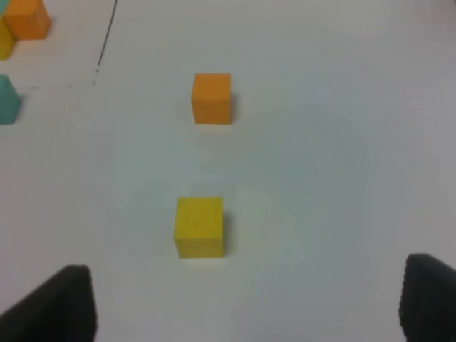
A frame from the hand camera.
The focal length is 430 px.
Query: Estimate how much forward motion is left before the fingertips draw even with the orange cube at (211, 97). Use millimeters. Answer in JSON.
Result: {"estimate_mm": 330}
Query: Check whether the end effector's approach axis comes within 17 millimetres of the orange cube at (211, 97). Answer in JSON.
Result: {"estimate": false}
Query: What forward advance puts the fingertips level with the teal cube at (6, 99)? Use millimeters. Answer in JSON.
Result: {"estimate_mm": 351}
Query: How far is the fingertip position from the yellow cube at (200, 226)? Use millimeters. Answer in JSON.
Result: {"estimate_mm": 234}
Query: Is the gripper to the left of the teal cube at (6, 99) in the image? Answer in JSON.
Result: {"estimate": false}
